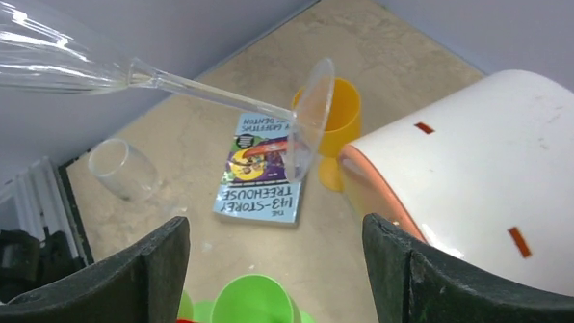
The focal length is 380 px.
<question>Euclidean distance, fingertips → the book at [255, 191] (centimeters)? Leave out the unit.</question>
<answer>44.5</answer>
